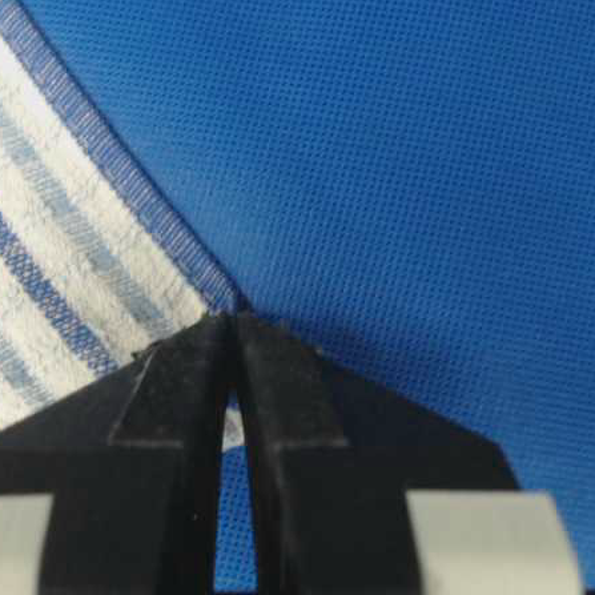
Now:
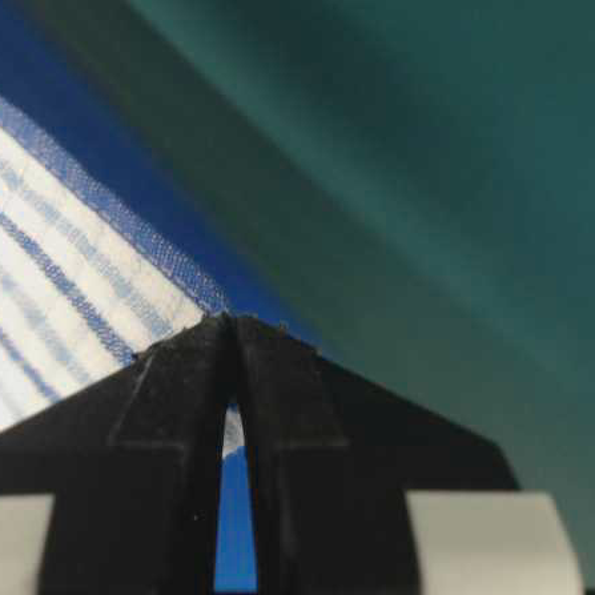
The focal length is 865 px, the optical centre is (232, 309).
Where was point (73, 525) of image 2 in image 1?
on the gripper
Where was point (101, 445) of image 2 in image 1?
on the gripper
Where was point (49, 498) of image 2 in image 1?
on the gripper
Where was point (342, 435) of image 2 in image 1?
on the gripper
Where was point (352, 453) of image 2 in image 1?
on the gripper
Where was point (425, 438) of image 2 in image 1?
on the gripper
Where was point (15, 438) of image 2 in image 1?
on the gripper
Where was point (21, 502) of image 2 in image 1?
on the gripper
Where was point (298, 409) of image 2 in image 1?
on the gripper
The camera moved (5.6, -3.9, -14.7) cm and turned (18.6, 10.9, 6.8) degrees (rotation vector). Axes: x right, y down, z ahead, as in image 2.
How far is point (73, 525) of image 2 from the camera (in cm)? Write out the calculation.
In image 1: it moves with the camera, so can't triangulate
Depth by eye ~ 7.8 cm
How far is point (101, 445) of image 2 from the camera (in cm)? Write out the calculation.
In image 1: it moves with the camera, so can't triangulate
Depth by eye ~ 8.8 cm
